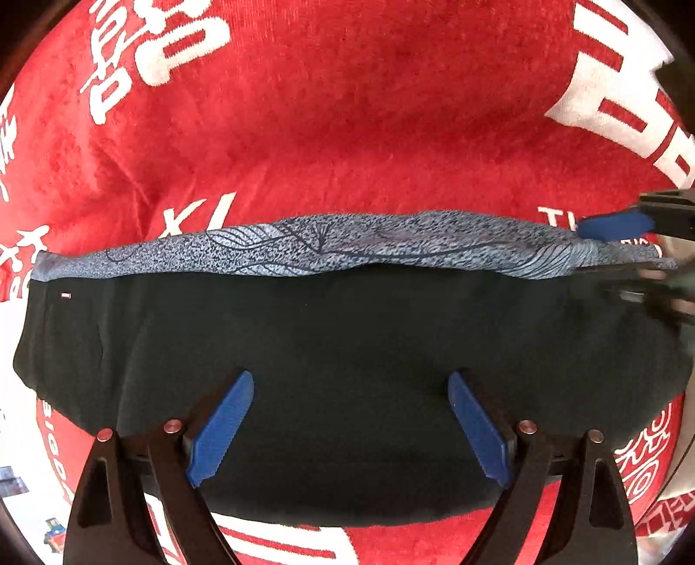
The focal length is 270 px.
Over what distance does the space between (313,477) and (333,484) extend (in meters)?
0.012

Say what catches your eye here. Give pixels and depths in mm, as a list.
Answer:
- red cloth (369, 108): 144 mm
- black pants (347, 348): 142 mm

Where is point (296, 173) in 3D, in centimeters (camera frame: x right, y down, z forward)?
(-4.2, -9.6, 19.3)

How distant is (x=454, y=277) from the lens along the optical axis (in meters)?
0.145

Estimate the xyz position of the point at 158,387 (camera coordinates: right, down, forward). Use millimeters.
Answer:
(-135, 64, 145)

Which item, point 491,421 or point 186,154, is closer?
point 491,421

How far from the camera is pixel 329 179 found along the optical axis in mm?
188

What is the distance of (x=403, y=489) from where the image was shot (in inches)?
4.34

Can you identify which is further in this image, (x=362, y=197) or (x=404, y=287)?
(x=362, y=197)

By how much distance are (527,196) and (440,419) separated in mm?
180

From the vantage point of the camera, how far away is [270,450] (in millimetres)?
128

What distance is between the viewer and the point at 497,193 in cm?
17.4

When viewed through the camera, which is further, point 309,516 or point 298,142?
point 298,142

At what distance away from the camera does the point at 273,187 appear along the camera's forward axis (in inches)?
7.55

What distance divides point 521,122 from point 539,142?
1.21 inches

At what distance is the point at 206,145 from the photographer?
0.164m

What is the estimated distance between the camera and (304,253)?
0.467ft
